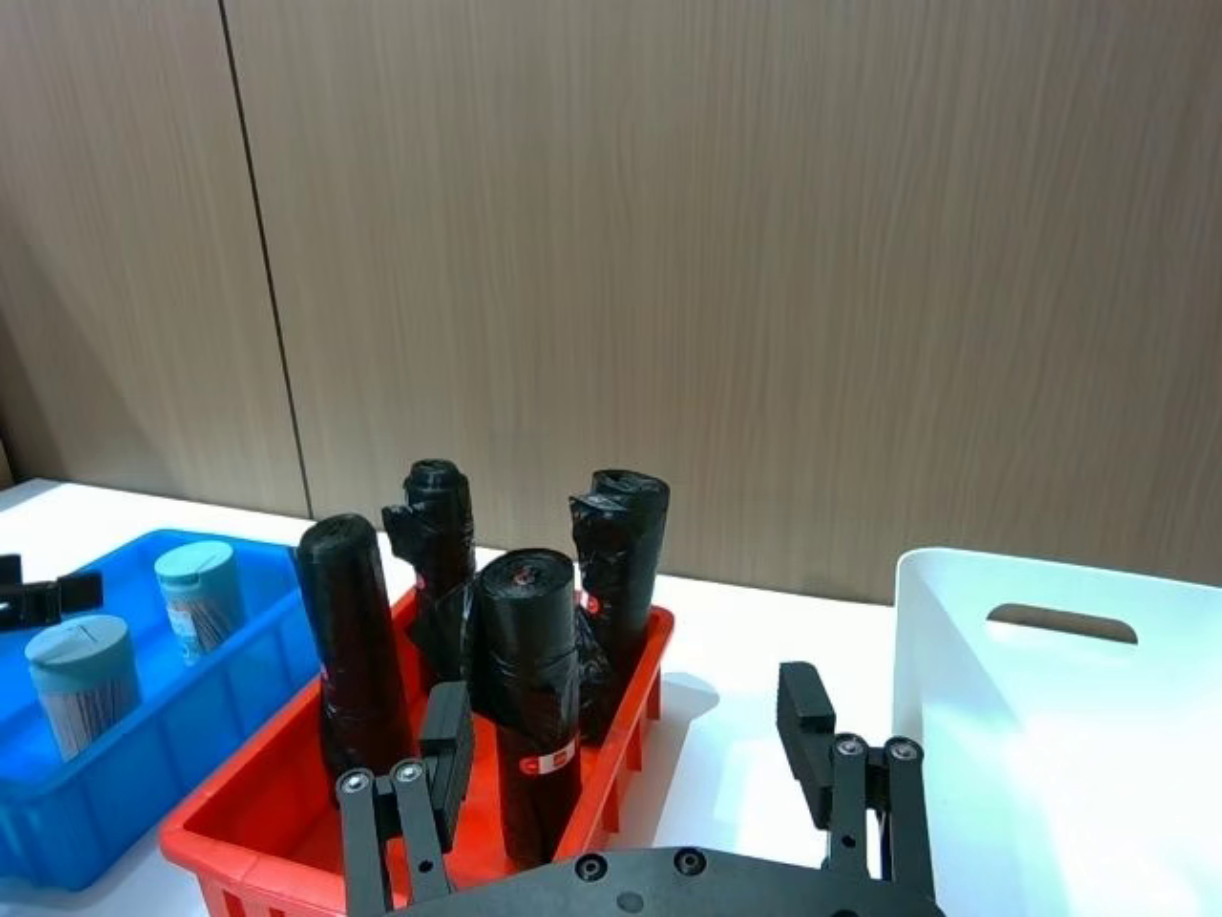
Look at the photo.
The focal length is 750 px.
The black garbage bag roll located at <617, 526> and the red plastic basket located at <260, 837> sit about 23.9 centimetres from each other.
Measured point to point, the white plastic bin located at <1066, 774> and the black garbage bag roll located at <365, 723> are 40.3 centimetres apart.
